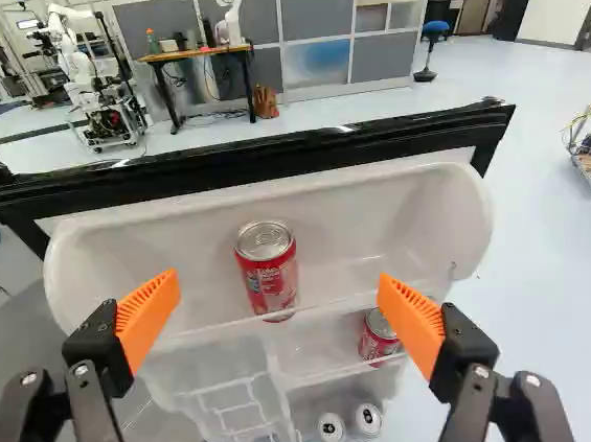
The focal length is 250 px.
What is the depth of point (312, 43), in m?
2.782
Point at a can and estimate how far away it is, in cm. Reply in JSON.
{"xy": [265, 251], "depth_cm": 21.5}
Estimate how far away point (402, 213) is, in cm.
27.0
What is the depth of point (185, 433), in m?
0.669
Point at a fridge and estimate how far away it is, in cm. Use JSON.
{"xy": [377, 196], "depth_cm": 24.9}
